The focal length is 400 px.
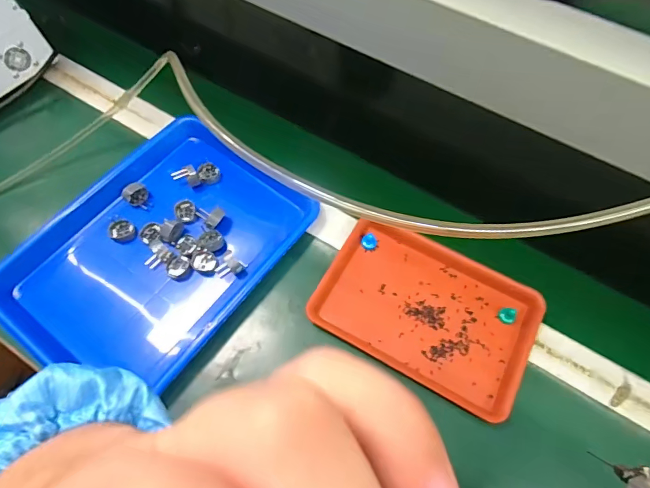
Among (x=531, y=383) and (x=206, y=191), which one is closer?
(x=531, y=383)

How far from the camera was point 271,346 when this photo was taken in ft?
1.486

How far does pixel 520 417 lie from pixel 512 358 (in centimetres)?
6.1

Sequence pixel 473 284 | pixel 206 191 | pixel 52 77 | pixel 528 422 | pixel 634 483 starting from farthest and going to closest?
pixel 52 77
pixel 206 191
pixel 473 284
pixel 528 422
pixel 634 483

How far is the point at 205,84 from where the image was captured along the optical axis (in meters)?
0.571

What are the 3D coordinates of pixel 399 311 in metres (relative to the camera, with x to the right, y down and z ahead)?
(0.088, 0.079, 0.464)

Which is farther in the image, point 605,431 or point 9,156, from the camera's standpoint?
point 9,156

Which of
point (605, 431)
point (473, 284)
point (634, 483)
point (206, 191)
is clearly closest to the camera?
point (634, 483)

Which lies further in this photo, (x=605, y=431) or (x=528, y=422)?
(x=528, y=422)

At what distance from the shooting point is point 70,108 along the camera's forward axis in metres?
0.669

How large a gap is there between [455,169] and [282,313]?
374mm

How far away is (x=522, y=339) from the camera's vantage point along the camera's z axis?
17.34 inches

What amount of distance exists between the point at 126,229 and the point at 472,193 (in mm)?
500

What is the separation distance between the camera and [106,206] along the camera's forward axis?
0.534 m

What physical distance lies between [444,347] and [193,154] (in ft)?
1.352

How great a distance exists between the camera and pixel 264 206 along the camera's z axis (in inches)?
22.72

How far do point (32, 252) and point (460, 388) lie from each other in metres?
0.522

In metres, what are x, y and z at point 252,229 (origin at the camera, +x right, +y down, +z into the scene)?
(-0.103, -0.021, 0.578)

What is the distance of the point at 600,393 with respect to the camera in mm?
423

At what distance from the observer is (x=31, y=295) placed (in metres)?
0.503

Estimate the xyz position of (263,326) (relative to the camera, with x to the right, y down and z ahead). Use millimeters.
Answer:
(-71, 95, 466)

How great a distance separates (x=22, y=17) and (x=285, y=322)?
562 millimetres

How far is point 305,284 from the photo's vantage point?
1.608 ft
